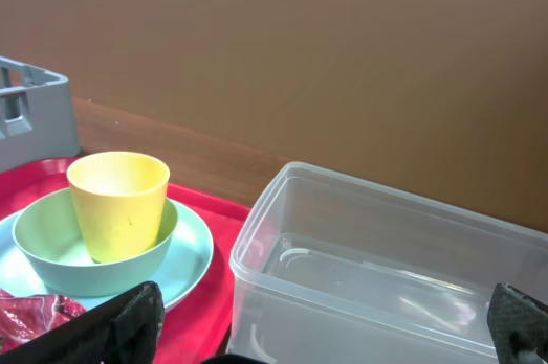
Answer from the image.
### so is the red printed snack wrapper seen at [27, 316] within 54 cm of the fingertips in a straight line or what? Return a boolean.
True

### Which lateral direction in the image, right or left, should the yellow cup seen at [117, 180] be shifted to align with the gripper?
Right.

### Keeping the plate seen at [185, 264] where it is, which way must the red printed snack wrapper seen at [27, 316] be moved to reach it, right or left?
Right.

